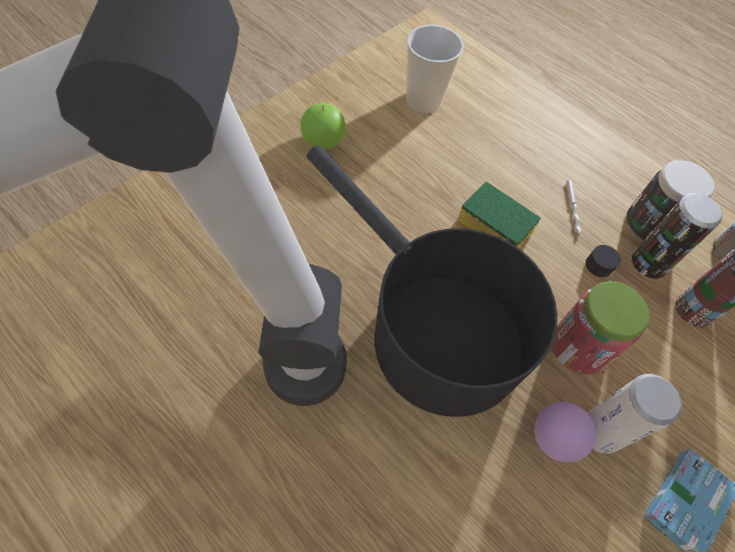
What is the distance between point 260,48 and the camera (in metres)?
2.017

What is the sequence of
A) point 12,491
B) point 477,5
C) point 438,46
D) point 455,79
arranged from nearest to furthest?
point 12,491
point 438,46
point 455,79
point 477,5

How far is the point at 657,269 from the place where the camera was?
76.6 cm

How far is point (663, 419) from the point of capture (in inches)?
21.53

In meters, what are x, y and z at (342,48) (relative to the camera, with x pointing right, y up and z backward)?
(-0.091, 0.838, -2.049)

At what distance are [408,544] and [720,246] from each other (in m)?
0.608

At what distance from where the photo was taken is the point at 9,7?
203.5 centimetres

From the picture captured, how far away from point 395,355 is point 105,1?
429mm

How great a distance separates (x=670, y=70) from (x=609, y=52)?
0.775ft

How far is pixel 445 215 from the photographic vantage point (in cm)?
82.2

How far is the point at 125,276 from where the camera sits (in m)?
0.734

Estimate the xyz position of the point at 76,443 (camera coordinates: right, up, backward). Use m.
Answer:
(-0.328, -0.188, -0.625)

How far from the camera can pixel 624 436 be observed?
1.958 ft

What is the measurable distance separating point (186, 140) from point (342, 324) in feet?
1.488

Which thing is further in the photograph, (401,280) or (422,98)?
(422,98)

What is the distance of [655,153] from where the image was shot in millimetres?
1891

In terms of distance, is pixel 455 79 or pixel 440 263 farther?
pixel 455 79
